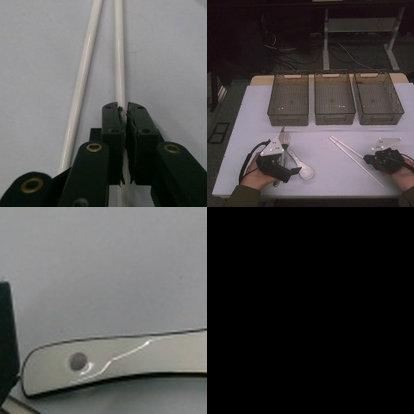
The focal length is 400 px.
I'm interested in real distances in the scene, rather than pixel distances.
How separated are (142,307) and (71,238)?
1.80 inches

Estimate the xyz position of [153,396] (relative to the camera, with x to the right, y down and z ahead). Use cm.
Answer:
(1.7, 2.9, 13.6)

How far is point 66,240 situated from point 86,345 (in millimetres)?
57

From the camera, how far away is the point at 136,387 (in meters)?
0.138

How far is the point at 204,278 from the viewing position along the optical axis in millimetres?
158

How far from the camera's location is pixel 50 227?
177 millimetres

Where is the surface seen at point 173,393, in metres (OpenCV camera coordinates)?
(0.024, 0.028, 0.136)

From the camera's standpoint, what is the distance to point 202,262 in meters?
0.162

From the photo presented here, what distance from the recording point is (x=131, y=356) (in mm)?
130

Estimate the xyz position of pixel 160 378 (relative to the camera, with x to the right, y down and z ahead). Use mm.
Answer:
(20, 24, 139)

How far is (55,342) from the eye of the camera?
0.150 m

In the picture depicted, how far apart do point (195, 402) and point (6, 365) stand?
0.073 meters

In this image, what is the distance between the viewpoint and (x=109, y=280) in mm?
161

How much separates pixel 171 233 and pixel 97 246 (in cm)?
3.3

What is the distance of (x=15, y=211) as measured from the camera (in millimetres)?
183

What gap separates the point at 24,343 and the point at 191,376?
6.1 cm

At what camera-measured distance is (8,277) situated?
165 millimetres
